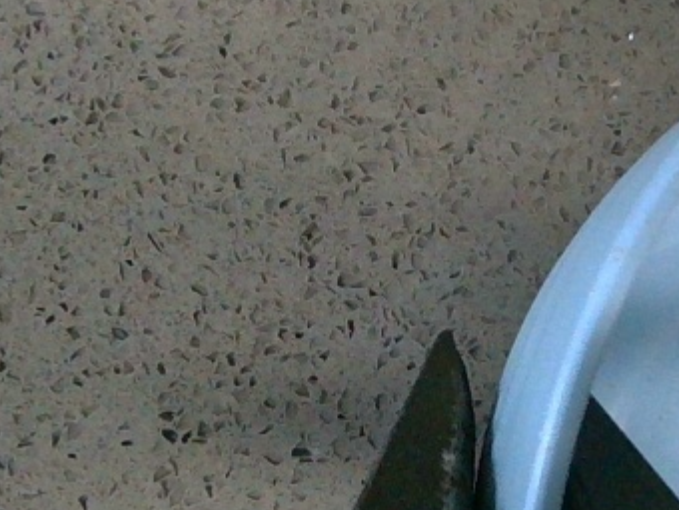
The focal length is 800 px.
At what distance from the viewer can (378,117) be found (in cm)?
15.5

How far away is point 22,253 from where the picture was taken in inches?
5.67

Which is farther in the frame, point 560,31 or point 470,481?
point 560,31

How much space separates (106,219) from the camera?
146 mm

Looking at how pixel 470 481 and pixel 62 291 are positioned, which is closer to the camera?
pixel 470 481

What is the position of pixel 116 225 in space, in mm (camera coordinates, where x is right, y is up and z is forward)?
(-39, 6, 146)

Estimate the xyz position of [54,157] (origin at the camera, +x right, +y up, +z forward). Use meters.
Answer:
(-0.051, 0.018, 0.147)

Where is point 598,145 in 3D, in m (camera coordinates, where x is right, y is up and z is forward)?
(0.053, 0.022, 0.157)

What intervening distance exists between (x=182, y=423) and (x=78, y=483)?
0.02 meters

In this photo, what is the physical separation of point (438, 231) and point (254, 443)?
0.167 ft

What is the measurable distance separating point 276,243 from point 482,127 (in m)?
0.05

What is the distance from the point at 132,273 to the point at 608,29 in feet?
0.35

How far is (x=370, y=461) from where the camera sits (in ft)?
0.48

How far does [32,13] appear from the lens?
15.1cm

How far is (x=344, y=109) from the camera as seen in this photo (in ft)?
0.51

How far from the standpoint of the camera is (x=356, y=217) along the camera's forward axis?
0.15 m

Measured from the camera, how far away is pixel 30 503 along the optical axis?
0.14 metres

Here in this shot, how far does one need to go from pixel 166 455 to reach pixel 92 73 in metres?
0.07

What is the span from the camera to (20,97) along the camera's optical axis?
0.15m

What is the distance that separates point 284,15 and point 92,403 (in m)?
0.08
